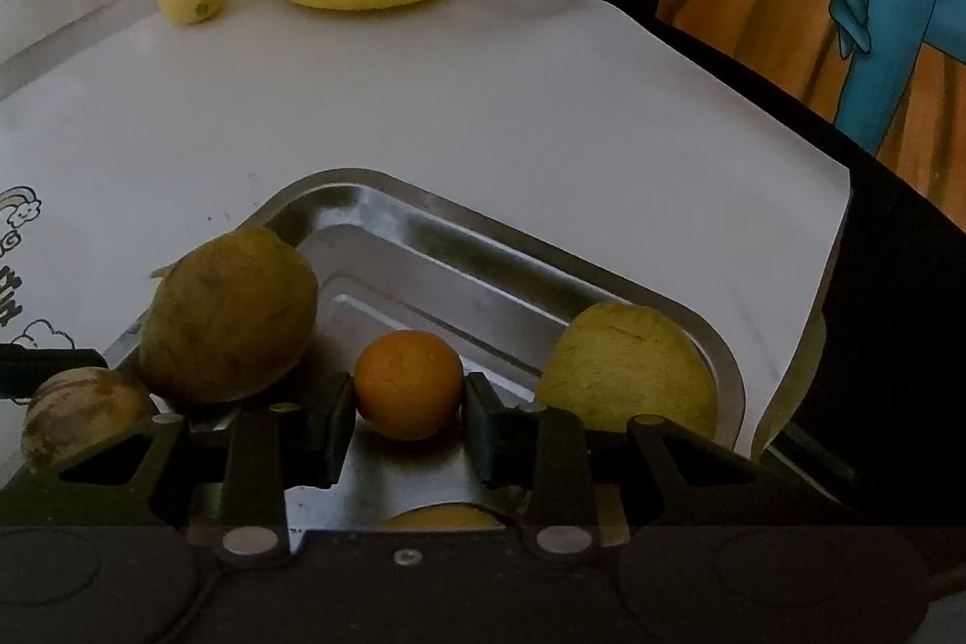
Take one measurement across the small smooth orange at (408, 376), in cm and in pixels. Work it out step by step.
Actual span ~ 3.1 cm
Endpoints: (408, 329), (408, 441)
Span in the image = 441 - 329 = 112 px
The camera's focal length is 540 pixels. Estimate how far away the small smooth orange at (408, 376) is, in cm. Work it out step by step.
Distance from the camera = focal length * actual span / span in the image = 540 * 3.1 / 112 = 14.9 cm
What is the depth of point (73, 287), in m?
0.214
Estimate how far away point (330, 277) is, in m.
0.215
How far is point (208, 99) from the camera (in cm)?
29.8
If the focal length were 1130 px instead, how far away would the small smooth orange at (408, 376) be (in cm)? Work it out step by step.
Distance from the camera = focal length * actual span / span in the image = 1130 * 3.1 / 112 = 31.3 cm
